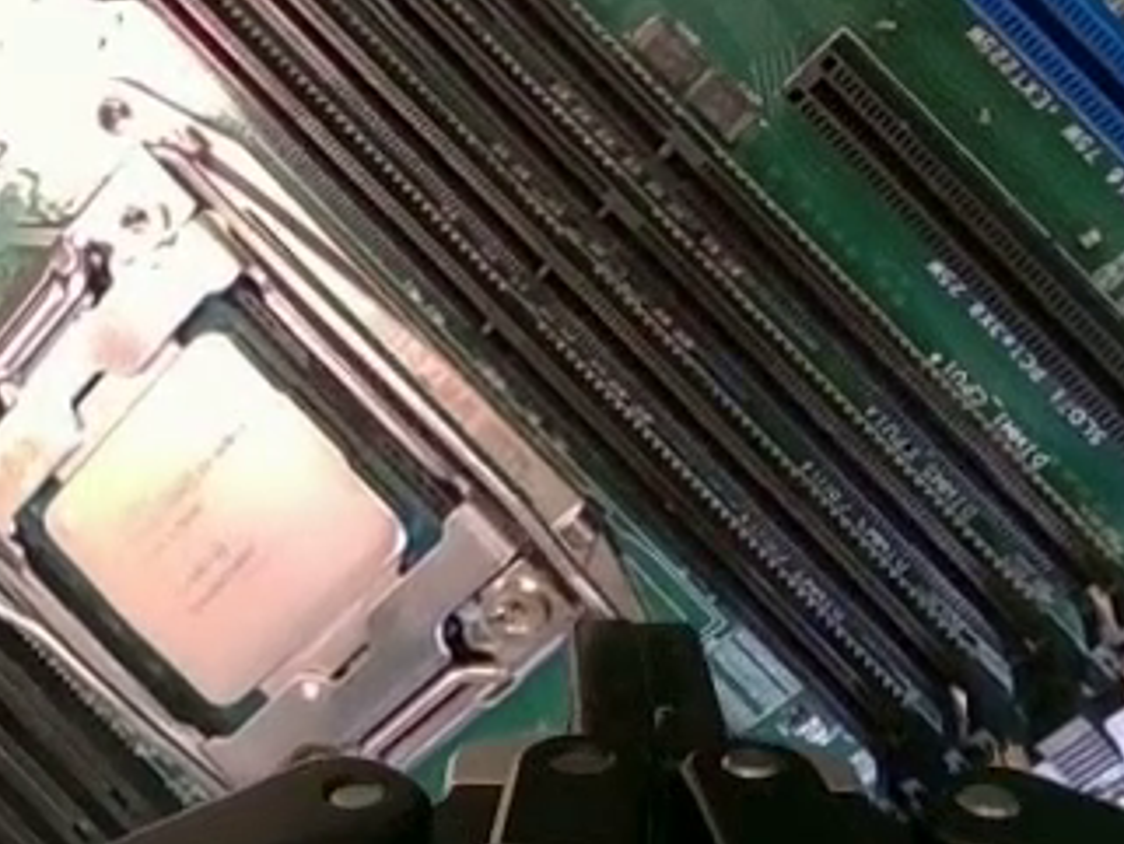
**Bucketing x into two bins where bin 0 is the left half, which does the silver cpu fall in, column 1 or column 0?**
Column 0

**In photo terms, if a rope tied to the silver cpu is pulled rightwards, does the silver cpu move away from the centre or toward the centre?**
Toward the centre

